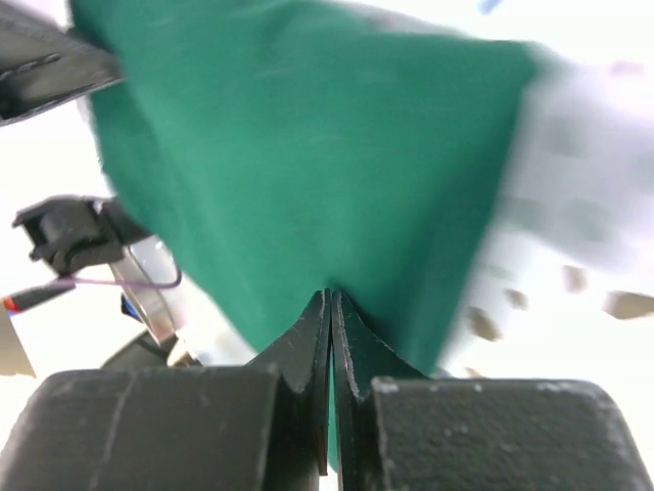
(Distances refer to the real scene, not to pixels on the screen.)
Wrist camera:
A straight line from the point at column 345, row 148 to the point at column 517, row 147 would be 0.06 m long.
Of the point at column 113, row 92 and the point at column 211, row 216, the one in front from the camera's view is the point at column 211, row 216.
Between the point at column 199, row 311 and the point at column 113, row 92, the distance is 0.47 m.
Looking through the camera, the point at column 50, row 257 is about 0.44 m away.
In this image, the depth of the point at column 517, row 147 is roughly 0.14 m.
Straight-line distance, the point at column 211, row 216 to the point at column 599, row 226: 0.17 m.
